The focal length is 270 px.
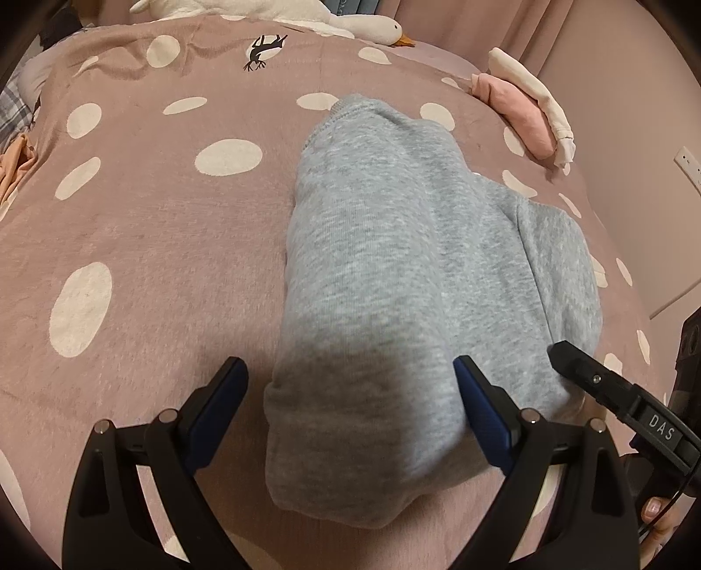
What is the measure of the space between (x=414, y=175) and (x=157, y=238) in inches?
6.95

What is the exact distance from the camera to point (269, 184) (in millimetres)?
204

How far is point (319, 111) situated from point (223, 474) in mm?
388

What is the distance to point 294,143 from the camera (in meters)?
0.249

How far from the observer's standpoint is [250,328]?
0.137m

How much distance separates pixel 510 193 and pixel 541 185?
1.012 ft

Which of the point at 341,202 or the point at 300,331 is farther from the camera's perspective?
the point at 341,202

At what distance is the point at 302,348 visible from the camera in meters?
0.092

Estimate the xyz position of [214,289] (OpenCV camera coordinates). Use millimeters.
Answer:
(-80, 2, 143)

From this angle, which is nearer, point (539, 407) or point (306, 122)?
point (539, 407)

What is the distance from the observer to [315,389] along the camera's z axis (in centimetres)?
8.5

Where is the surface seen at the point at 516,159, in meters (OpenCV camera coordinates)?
(0.309, -0.236, 0.391)

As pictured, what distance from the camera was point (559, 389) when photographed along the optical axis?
113mm

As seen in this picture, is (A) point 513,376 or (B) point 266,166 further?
(B) point 266,166

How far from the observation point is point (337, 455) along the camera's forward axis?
0.074 metres

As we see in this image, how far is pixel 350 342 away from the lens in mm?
88

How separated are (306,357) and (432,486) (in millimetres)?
72

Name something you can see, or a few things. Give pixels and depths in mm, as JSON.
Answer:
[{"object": "bedspread", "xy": [153, 241], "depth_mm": 148}]
